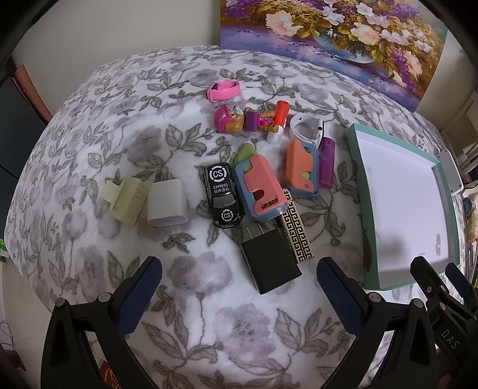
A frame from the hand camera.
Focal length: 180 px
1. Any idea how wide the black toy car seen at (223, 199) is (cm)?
3.0 centimeters.
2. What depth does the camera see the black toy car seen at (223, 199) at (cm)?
17.9 centimeters.
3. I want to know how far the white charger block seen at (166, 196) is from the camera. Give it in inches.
7.0 inches.
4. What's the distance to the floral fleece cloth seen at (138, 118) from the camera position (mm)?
251 millimeters.
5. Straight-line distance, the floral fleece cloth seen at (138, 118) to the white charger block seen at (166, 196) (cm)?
18.4 centimeters.
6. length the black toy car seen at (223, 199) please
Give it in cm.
6.8 centimeters.
